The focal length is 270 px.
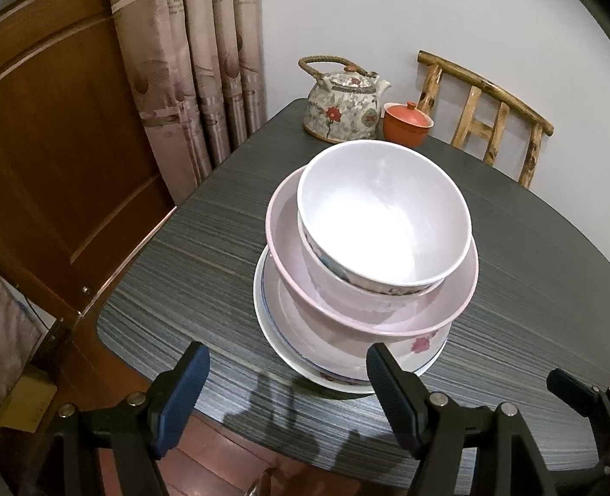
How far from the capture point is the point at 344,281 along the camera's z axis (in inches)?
5.55

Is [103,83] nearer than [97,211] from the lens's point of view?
Yes

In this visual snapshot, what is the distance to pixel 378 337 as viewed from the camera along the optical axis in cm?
12.9

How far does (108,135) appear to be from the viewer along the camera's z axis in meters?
0.549

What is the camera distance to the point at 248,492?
16.75 inches

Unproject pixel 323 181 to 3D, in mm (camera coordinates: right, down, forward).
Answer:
(13, -47, 182)

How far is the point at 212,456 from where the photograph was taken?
0.503 meters

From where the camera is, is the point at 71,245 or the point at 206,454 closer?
the point at 206,454

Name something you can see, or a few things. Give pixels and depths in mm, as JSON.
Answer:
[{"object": "wooden chair", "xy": [485, 113], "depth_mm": 512}, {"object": "white bowl", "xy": [386, 217], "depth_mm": 201}, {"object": "wide pink bowl", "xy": [287, 238], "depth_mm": 182}, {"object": "dark wood-grain table", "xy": [188, 277], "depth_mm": 243}, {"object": "orange lidded cup", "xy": [406, 124], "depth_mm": 357}, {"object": "flowered teapot", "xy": [343, 105], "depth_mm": 357}]

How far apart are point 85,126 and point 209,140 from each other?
0.388 m

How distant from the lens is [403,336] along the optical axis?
124 mm

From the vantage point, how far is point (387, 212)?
0.201 metres

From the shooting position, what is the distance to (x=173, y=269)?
0.810ft

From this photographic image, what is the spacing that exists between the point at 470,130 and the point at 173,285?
27.85 inches

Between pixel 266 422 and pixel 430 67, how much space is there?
0.741 m

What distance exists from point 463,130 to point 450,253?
1.848 ft

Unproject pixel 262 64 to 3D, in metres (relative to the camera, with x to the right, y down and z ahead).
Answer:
(-0.129, -0.618, 0.717)

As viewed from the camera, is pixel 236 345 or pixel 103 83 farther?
pixel 103 83
